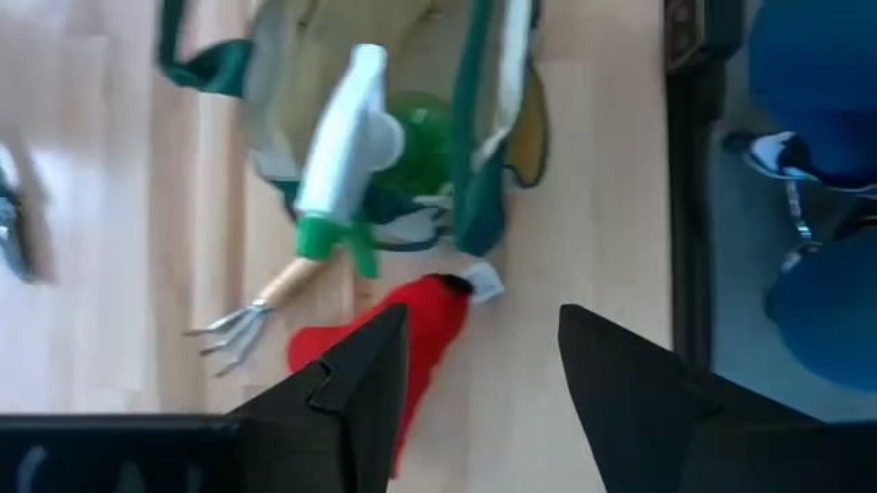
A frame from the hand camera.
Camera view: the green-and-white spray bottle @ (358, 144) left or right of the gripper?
left

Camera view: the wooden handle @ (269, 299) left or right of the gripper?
left

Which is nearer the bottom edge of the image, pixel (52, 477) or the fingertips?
pixel (52, 477)

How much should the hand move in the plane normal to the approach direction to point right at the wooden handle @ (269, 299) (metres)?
0.144 left, 0.096 down

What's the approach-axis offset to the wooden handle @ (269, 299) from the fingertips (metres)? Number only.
0.211

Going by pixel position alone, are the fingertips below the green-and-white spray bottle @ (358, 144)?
yes

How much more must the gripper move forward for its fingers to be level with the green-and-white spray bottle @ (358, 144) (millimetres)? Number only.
83

